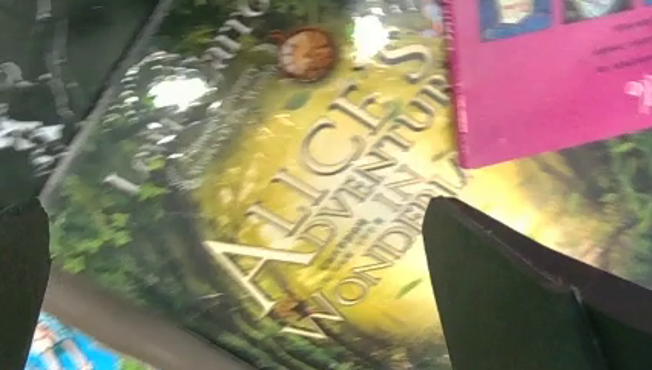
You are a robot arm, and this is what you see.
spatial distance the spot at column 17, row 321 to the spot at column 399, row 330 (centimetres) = 15.6
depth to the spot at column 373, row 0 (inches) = 7.4
